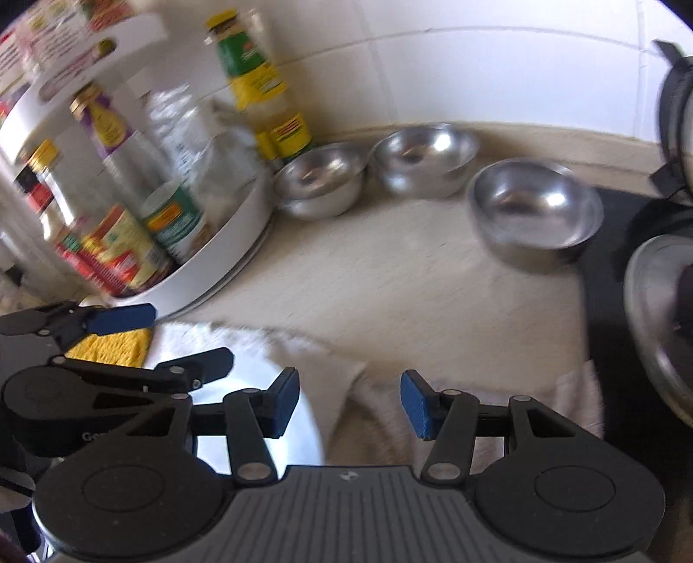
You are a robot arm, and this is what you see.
Please determine how far apart the surface at (391, 201) and the towel at pixel (368, 390) are. Give it in millimetres. Number only.
Answer: 224
The surface at (228, 251) or the towel at pixel (368, 390): which one is nearer the camera?
Answer: towel at pixel (368, 390)
I want to know how far the surface at (121, 186) is from the camera. Give it in millimetres. Number only.
Answer: 249
Checking: how far is the surface at (568, 221) from my camera right now? Give it in millimetres. Number only.
Answer: 222
Distance from the surface at (458, 40) to the surface at (263, 254)? Give it in millimetres. Number only.
Answer: 335
How far is the surface at (408, 365) from the surface at (568, 221)? Give it in millimetres. Number only.
Answer: 181
Along the viewing direction, how far away is the surface at (391, 201)? Give it in millimetres. Number only.
Answer: 355
